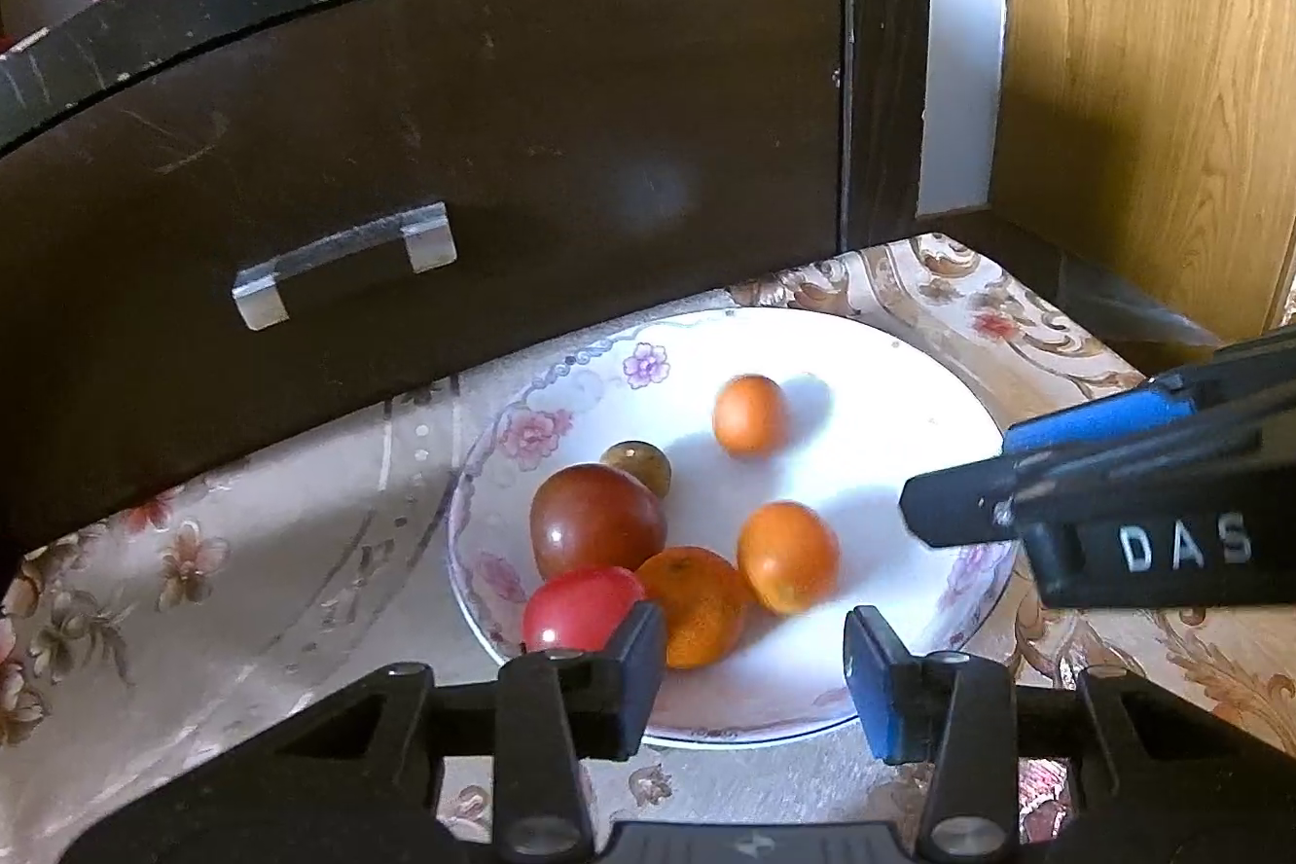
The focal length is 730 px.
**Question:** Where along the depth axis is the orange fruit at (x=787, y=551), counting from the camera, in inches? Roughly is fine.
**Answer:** 8 in

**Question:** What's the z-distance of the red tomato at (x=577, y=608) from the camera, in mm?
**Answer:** 173 mm

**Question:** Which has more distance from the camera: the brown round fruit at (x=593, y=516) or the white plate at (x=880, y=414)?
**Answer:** the white plate

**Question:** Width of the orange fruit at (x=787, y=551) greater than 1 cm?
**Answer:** yes

